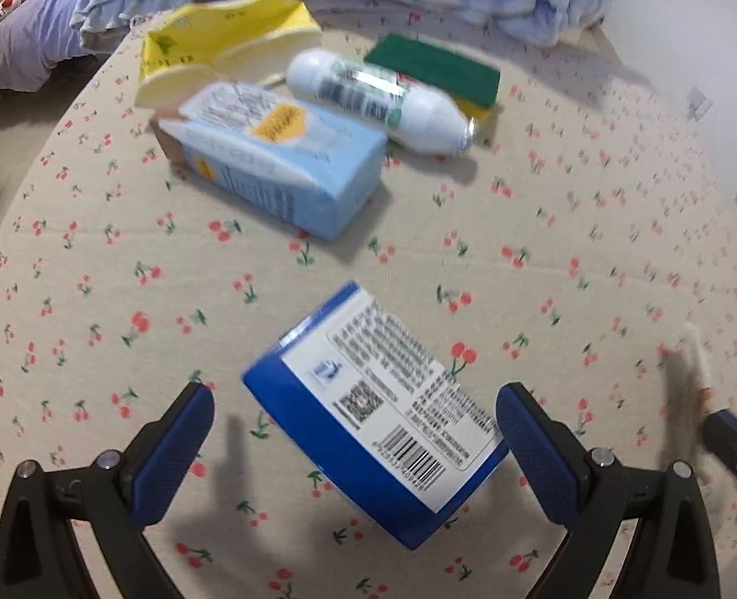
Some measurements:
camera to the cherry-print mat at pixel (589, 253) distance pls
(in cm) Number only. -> 17
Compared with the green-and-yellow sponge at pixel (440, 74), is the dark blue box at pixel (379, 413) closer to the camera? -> yes
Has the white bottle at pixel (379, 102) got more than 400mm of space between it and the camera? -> no
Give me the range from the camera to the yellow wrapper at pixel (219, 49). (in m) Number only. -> 0.17
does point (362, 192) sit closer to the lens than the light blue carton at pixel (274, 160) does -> no
